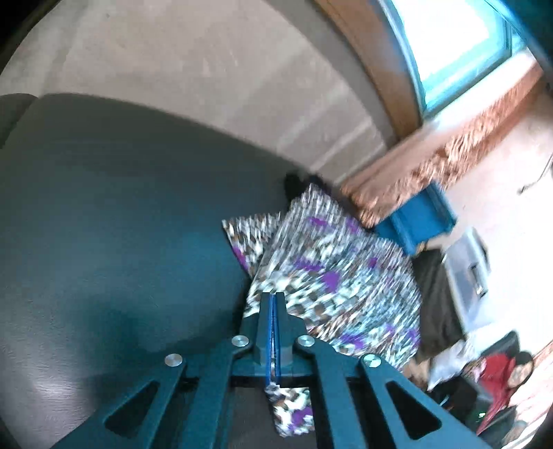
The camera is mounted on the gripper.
For this image, is the camera closer to the blue bin located at 418,221 or not, when compared with point 287,158? Answer yes or no.
Answer: no
What's farther from the viewpoint: point 373,105 or point 373,200? Answer in a sentence.
Answer: Comparing point 373,200 and point 373,105, the more distant object is point 373,200.
whats closer to the camera point 346,140 or point 354,372
Answer in a sentence.
Answer: Of point 346,140 and point 354,372, the one in front from the camera's view is point 354,372.
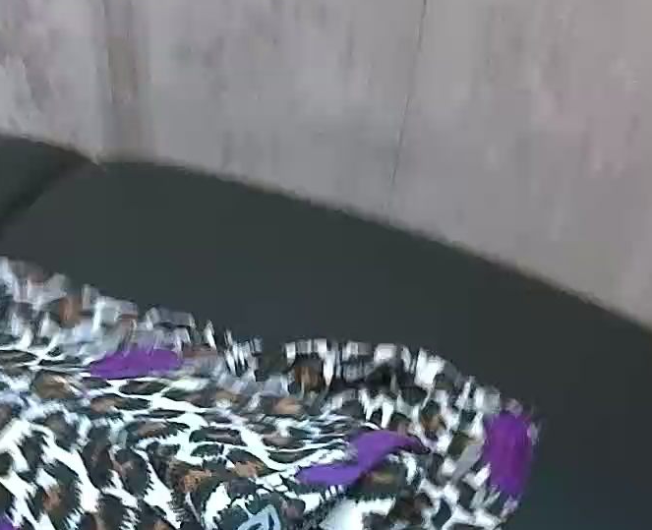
What's farther from the viewpoint: point 353,34 or point 285,136? Answer in a sentence.
Answer: Comparing point 285,136 and point 353,34, the more distant object is point 285,136.
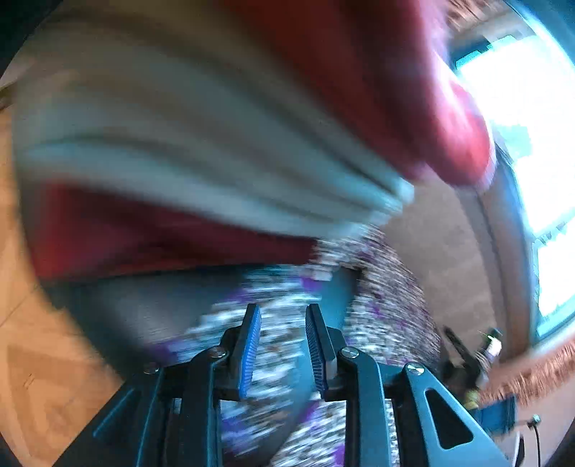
What's farther from the viewpoint: point 339,340 or the table located at 144,305? Answer in a sentence.
Answer: Comparing the table located at 144,305 and point 339,340, the more distant object is the table located at 144,305.
